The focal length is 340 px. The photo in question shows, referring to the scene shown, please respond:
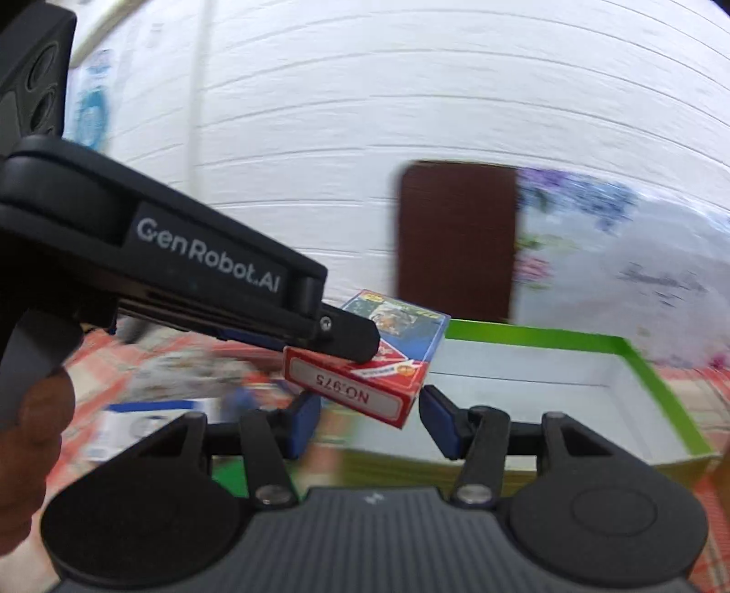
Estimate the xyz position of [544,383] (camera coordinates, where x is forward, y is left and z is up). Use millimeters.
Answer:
(335, -186, -75)

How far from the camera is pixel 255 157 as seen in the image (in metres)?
0.486

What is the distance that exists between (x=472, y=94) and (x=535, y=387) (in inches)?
14.84

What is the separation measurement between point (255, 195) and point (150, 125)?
34.3 cm

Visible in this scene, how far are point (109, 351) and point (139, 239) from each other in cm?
47.7

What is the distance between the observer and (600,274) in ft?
1.242

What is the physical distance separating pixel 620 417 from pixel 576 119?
0.374m

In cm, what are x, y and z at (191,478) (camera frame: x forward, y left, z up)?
(5.5, 3.7, -3.3)

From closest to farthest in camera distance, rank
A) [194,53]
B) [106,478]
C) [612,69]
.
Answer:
[106,478] < [612,69] < [194,53]

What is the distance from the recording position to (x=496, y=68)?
34.9 cm

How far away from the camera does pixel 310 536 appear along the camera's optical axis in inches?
1.79

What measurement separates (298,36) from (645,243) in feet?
1.972

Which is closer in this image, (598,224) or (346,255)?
(598,224)

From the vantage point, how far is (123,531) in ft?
0.120

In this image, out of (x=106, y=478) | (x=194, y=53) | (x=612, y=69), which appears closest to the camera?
(x=106, y=478)

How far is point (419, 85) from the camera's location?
388 mm

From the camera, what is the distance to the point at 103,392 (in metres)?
0.299

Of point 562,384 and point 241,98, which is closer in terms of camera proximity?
point 562,384

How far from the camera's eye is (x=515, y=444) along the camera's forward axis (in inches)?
3.39

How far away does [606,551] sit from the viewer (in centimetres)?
3.4

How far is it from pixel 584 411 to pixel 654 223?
0.282m

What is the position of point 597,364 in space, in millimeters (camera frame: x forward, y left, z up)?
(329, -258, -57)

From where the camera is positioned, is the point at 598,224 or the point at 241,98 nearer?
the point at 598,224
